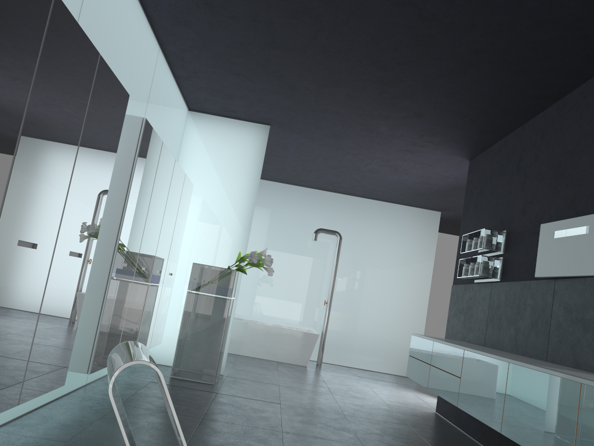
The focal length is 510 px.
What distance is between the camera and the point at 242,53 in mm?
5653

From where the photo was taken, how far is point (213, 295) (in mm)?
6731

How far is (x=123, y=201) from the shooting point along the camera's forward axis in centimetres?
439

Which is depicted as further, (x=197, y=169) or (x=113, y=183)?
(x=197, y=169)

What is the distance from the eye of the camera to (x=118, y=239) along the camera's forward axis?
4351 mm

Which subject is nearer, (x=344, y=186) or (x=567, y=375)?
(x=567, y=375)

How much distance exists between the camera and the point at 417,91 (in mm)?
5827

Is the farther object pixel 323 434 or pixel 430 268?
pixel 430 268

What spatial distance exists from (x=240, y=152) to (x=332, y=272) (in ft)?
12.9

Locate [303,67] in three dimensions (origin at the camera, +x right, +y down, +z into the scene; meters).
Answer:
(0.07, -1.86, 5.72)

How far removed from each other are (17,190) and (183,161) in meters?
5.22

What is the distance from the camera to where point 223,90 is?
22.4ft

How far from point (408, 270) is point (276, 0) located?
26.4 ft

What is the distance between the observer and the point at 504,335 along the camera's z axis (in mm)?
5694

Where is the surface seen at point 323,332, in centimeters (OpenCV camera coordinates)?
(54, 202, 1057)

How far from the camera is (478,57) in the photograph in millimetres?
4879

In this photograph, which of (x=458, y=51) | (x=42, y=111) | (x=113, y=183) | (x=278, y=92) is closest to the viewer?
(x=42, y=111)

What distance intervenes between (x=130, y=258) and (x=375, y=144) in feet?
14.6

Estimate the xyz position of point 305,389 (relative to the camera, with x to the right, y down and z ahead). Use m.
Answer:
(0.12, 2.25, 7.46)

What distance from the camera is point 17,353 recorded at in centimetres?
290

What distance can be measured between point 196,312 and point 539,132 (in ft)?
15.3

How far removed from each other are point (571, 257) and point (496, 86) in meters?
1.97

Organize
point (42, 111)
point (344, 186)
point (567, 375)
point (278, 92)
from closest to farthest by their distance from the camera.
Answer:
1. point (42, 111)
2. point (567, 375)
3. point (278, 92)
4. point (344, 186)
